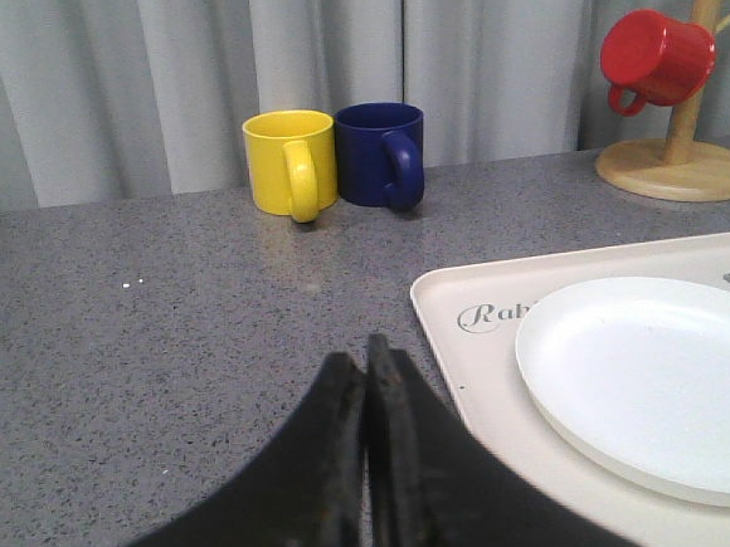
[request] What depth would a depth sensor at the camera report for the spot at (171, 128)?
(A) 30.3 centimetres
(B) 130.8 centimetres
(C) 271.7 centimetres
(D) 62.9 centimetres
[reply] (D)
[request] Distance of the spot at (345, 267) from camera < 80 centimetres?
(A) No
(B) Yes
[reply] (B)
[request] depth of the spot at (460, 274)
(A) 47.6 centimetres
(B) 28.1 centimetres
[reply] (A)
